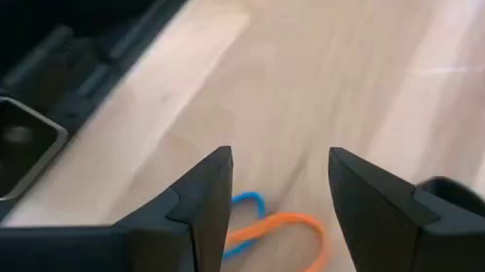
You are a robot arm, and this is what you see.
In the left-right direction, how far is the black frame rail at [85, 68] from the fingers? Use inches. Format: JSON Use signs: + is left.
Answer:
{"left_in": 4}
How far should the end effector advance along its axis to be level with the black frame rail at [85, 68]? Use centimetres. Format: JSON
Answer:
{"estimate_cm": 7}
